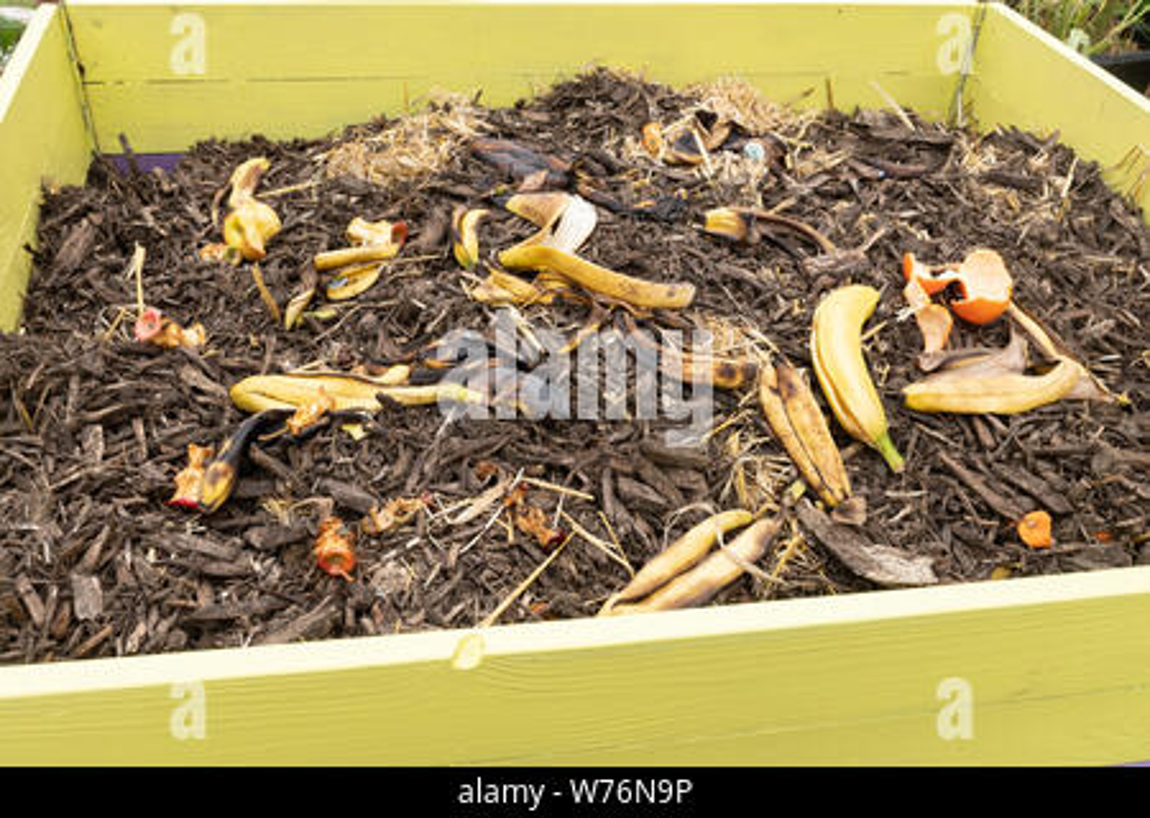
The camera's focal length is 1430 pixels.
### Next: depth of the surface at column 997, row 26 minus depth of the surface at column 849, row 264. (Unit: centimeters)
24.7 cm.

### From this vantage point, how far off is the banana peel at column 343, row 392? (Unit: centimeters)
99.6 cm.

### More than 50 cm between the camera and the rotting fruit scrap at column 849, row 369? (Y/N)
Y.

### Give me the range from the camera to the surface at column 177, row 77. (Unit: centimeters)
126.7 cm.

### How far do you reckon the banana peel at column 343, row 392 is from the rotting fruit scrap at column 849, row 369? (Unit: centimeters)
35.3 cm.

